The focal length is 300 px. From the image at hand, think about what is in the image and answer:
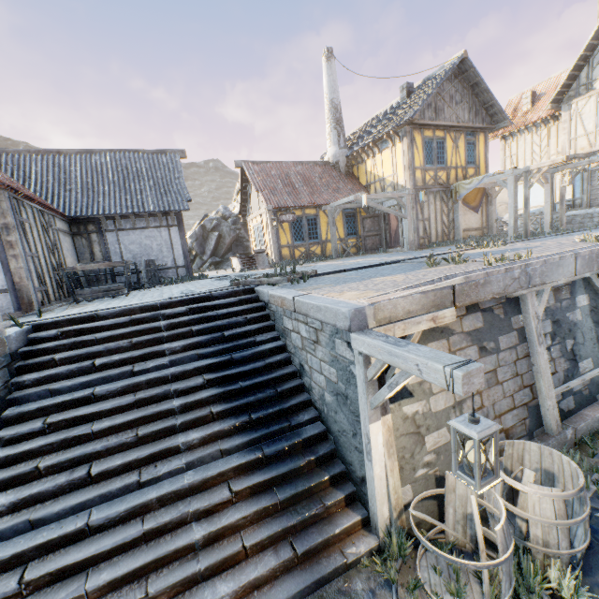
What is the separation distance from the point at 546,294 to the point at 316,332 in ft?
14.2

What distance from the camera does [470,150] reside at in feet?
53.0

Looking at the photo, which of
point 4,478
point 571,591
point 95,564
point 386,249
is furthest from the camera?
point 386,249

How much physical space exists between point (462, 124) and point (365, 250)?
789 centimetres

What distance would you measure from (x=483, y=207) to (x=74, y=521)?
20433 mm

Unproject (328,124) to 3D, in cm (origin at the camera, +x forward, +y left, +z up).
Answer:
(1822, -174, 1068)

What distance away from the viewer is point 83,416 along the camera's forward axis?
459cm

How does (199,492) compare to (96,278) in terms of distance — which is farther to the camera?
(96,278)

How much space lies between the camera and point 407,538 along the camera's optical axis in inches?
157

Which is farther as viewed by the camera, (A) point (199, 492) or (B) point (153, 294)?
(B) point (153, 294)

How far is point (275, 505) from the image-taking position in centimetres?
412

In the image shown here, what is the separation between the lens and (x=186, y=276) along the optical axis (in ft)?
41.9

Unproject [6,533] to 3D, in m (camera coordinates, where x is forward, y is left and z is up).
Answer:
(3.54, 3.47, -2.77)

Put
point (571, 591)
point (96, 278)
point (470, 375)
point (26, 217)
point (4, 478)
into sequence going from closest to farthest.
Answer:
point (470, 375) → point (571, 591) → point (4, 478) → point (26, 217) → point (96, 278)

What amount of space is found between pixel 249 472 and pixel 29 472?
2895 millimetres

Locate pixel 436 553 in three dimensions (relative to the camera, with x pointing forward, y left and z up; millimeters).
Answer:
(3064, -1403, -2600)

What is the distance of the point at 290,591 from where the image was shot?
11.4ft

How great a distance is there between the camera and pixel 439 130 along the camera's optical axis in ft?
49.6

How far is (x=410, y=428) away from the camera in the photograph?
13.7 feet

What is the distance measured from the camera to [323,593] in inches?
141

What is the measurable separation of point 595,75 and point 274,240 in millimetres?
19119

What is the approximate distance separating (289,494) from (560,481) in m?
3.55

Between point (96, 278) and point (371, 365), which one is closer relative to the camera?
point (371, 365)
